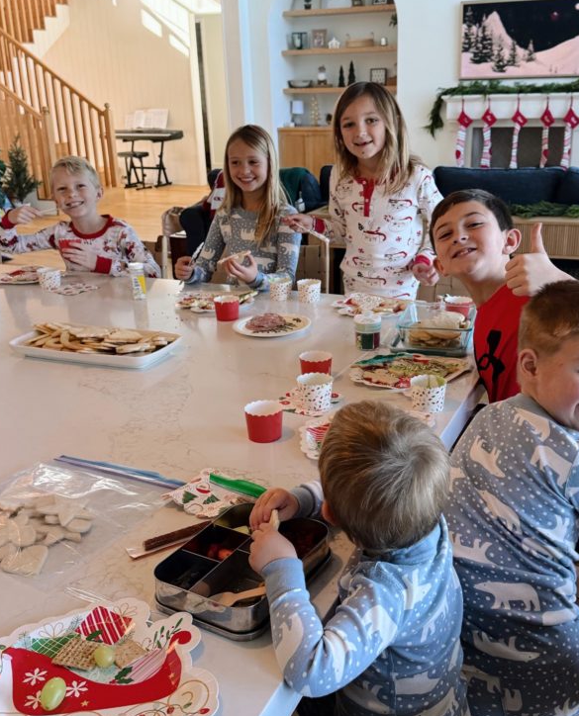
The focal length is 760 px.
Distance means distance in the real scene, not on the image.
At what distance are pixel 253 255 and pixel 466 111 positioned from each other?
591 centimetres

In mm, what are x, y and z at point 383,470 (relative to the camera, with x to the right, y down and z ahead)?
(113, 136, 911)

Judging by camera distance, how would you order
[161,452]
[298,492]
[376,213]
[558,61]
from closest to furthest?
[298,492]
[161,452]
[376,213]
[558,61]

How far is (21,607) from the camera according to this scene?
0.99 metres

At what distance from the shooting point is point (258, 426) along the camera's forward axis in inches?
55.2

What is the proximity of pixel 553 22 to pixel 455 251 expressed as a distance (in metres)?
6.81

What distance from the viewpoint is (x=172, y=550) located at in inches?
43.2

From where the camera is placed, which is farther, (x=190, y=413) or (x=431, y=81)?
(x=431, y=81)

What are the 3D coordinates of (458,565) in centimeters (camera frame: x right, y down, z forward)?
(27, 33, 118)

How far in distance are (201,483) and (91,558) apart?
224 mm

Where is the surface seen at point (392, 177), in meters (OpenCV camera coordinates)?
(0.35, -0.62, 2.64)

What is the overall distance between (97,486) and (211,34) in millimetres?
10642

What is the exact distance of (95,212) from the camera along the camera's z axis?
302cm

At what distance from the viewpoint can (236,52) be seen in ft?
28.1

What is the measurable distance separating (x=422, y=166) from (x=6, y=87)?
758 centimetres

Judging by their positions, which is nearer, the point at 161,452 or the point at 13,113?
the point at 161,452

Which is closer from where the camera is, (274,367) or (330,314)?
(274,367)

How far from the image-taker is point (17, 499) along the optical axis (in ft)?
3.99

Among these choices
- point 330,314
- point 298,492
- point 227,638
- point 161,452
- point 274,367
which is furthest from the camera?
point 330,314

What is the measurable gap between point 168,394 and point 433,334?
67cm

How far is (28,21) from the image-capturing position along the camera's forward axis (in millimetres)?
10712

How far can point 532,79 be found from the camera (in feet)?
25.5

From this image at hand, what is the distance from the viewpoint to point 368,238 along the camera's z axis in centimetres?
270
